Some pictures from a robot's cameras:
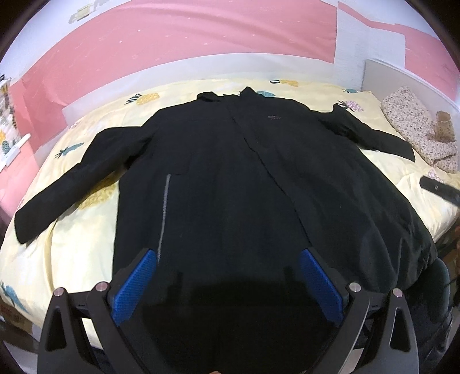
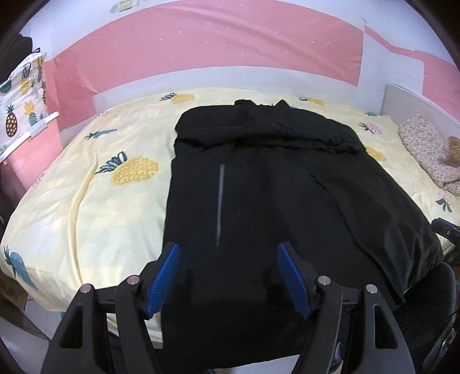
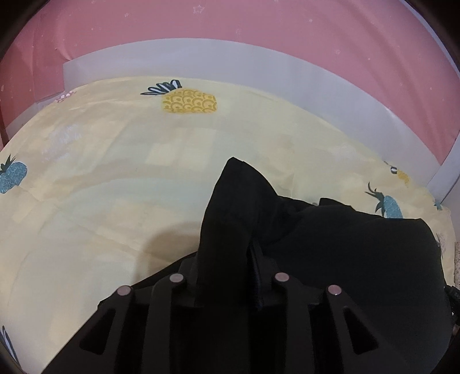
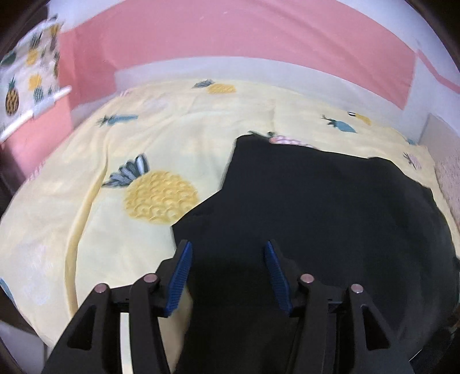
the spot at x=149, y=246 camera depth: 185 millimeters
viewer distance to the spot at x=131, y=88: 703 millimeters
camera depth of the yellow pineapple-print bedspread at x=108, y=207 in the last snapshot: 218 millimeters
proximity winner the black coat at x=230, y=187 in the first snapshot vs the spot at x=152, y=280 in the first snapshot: the spot at x=152, y=280 in the first snapshot
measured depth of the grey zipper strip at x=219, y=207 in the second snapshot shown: 227 millimeters
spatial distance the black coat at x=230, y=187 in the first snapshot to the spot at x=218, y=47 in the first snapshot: 846 millimeters
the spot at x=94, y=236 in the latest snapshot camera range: 181 millimeters
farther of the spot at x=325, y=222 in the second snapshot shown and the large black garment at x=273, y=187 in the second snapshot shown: the large black garment at x=273, y=187 in the second snapshot shown
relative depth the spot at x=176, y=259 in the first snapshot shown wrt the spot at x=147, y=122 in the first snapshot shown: -252 millimeters
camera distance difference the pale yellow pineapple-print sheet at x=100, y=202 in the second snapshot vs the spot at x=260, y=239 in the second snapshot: 75 millimeters
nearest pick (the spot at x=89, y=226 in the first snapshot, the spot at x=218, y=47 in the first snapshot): the spot at x=89, y=226 in the first snapshot
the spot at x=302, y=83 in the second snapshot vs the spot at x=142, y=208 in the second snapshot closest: the spot at x=142, y=208 in the second snapshot
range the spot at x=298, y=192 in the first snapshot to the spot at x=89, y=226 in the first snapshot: 336 millimeters
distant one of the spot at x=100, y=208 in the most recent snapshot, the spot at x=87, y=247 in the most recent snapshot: the spot at x=100, y=208 in the most recent snapshot
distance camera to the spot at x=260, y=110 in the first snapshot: 440 millimeters
